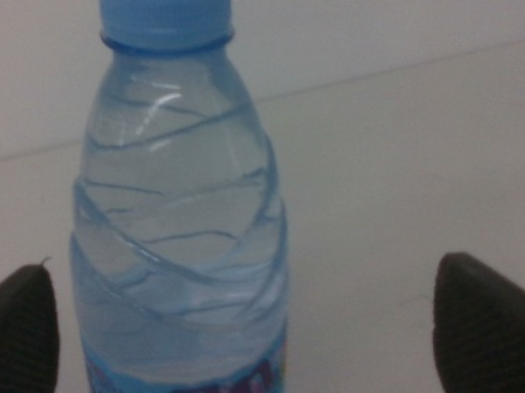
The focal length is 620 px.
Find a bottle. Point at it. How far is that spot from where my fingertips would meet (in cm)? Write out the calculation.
Where the fingertips would meet: at (248, 298), depth ~ 11.9 cm
Bottle: at (177, 241), depth ~ 32.0 cm
Ahead = object depth - fingertip depth = 32.0 - 11.9 = 20.1 cm
Right of the fingertips ~ -3.0 cm
Down from the fingertips ~ 1.9 cm
Total distance = sqrt(ahead**2 + right**2 + down**2) = sqrt(20.1**2 + (-3.0)**2 + 1.9**2) = 20.4 cm
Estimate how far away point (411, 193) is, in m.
0.354
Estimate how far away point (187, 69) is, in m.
0.423
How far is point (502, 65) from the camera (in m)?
0.508
